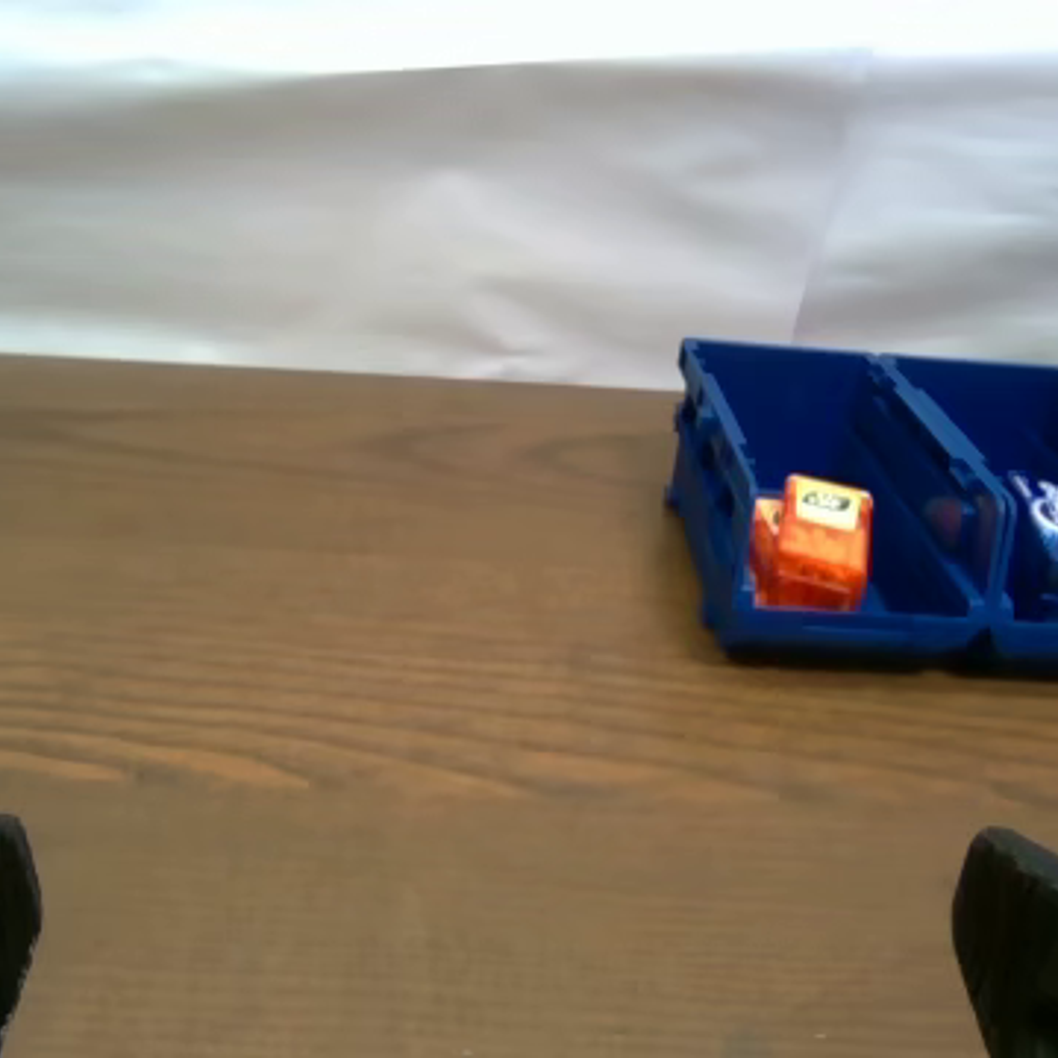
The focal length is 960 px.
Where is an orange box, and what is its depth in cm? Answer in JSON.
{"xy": [821, 559], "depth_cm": 38.6}
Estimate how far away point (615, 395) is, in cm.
62.3
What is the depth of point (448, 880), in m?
0.30
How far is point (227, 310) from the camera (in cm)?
60.4
